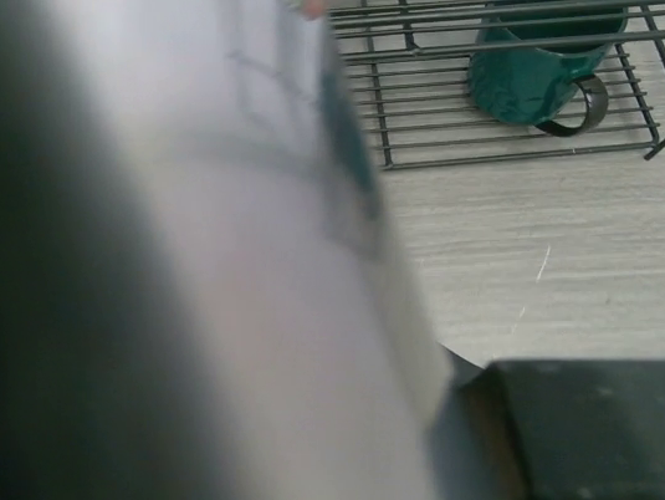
Under 20 centimeters from the camera, pixel [471, 274]? Reply YES or NO.
NO.
Under 63 centimeters from the camera, pixel [342, 8]? Reply YES or NO.
YES.
Under 24 centimeters from the camera, pixel [499, 88]? Reply YES or NO.
NO.
Under 60 centimeters from the camera, pixel [511, 326]? Reply YES or NO.
YES.
Under 10 centimeters from the camera, pixel [578, 44]? Reply YES or NO.
NO.
Under 20 centimeters from the camera, pixel [653, 161]? Reply YES or NO.
NO.
Report the depth value at pixel [464, 333].
About 34.6 centimeters.
Measure pixel [578, 44] to pixel [499, 88], straight line.
About 6.8 centimeters.
